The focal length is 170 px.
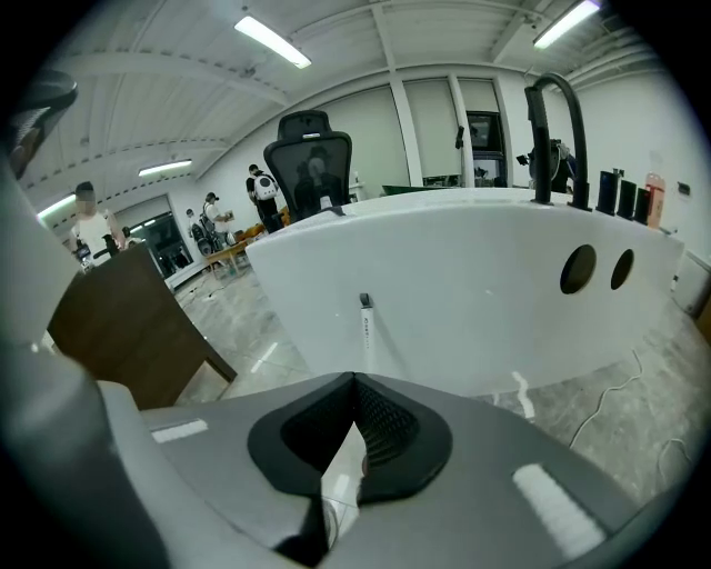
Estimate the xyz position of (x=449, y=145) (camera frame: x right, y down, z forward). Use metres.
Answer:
(1.575, -2.413, 2.103)

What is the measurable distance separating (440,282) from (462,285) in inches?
1.50

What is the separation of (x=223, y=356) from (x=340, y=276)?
3.412 feet

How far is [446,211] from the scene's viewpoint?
0.655 ft

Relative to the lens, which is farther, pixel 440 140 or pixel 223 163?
pixel 223 163

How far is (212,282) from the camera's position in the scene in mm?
2399

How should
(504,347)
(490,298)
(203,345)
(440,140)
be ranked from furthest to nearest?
(440,140), (203,345), (504,347), (490,298)

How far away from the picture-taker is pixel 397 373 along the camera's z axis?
1.321ft

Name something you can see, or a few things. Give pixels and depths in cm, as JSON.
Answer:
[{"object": "bathtub wall", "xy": [477, 278], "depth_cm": 23.4}]

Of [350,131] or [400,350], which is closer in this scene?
[400,350]

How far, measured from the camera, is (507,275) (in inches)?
8.48

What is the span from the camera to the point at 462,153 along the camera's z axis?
2.108 meters

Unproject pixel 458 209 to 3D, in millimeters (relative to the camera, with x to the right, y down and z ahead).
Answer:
(138, -106, 194)

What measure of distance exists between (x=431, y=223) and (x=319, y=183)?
90.3 centimetres

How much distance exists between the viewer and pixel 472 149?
2071 mm

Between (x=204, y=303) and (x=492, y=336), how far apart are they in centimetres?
253.6

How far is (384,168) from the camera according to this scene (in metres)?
2.592

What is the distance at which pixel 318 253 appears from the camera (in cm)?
28.0
